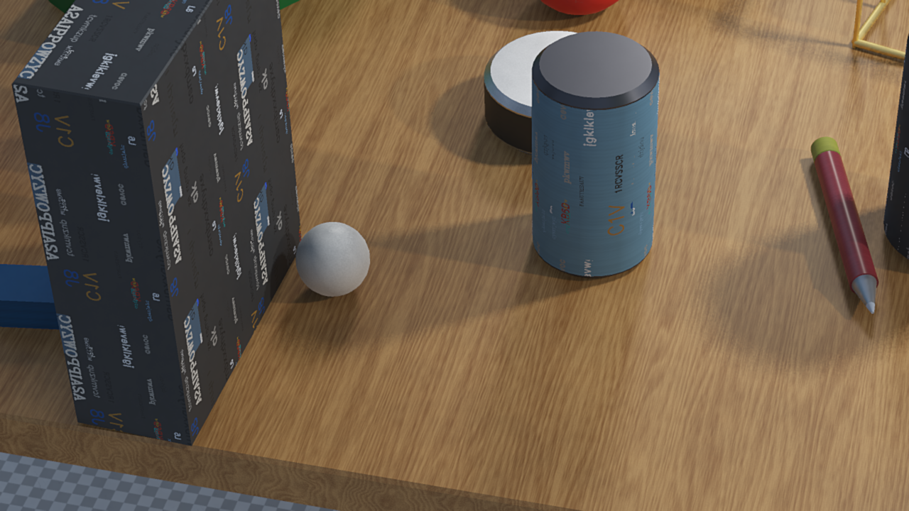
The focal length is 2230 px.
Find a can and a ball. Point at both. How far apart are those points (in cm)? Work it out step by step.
Can: at (594, 153), depth ≈ 114.4 cm
Ball: at (332, 259), depth ≈ 117.3 cm
Offset across the image ≈ 14.6 cm
Depth offset = 117.3 - 114.4 = 2.9 cm
Total distance = √(offset across the image² + depth offset²) = √(14.6² + 2.9²) = 14.9 cm
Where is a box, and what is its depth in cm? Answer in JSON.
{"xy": [160, 199], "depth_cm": 101.8}
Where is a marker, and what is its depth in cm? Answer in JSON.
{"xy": [845, 221], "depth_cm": 121.3}
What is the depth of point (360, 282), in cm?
118.8
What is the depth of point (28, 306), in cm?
117.7
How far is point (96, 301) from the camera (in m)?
1.069
